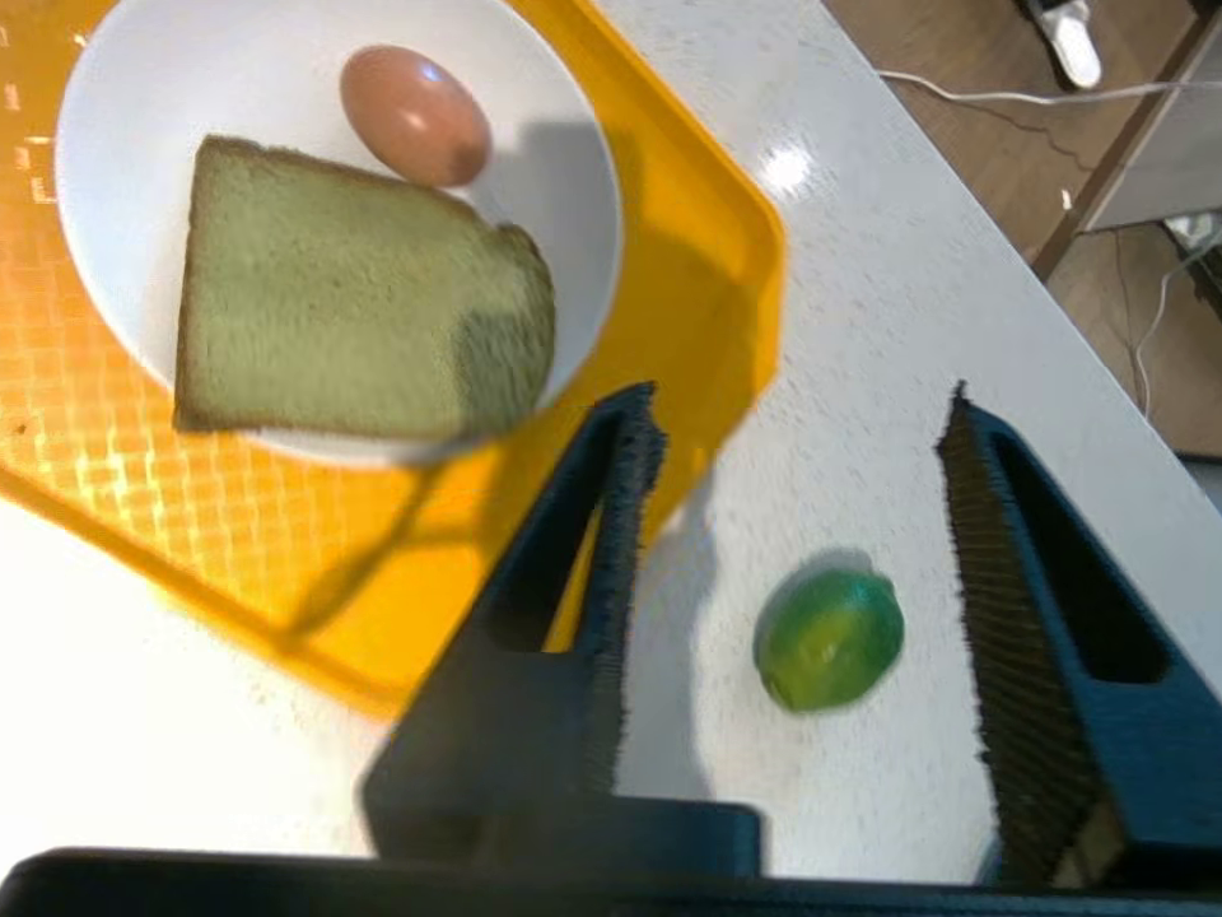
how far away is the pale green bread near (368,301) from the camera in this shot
12in.

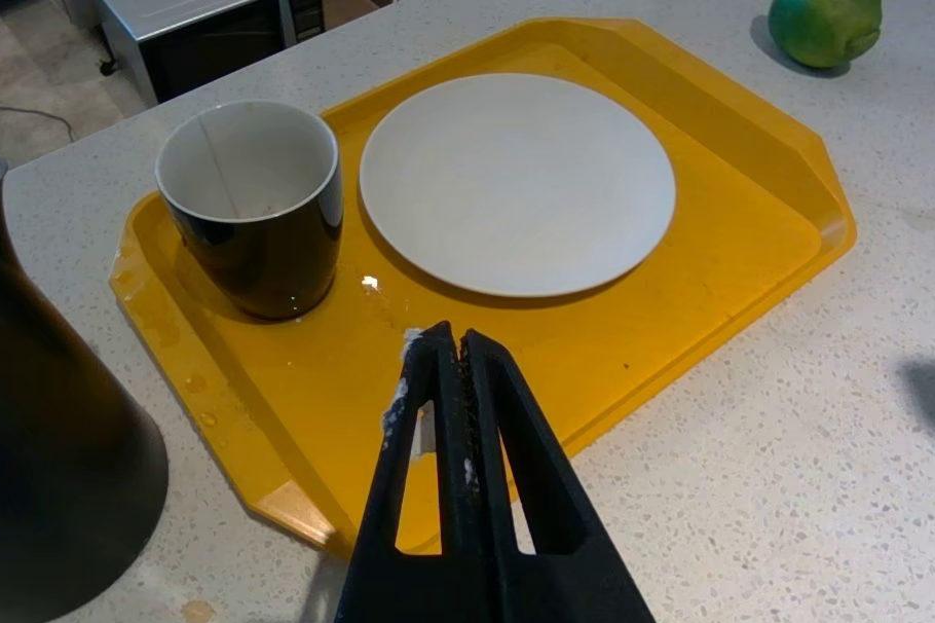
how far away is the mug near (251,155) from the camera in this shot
14in.

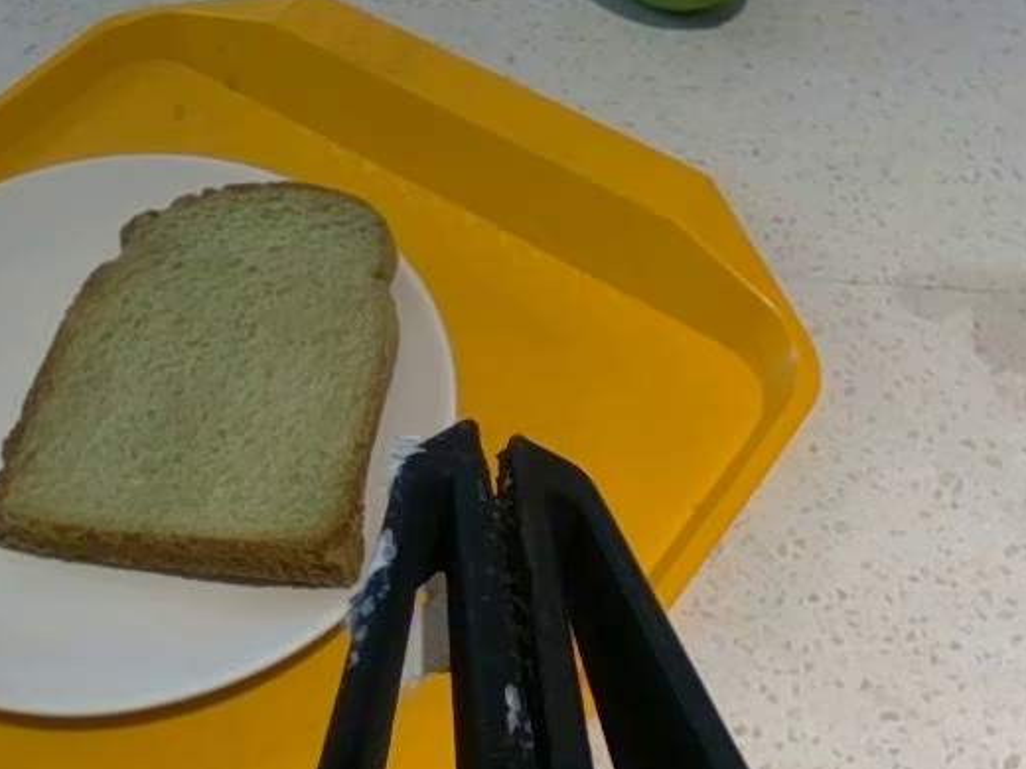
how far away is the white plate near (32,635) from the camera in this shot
14in.

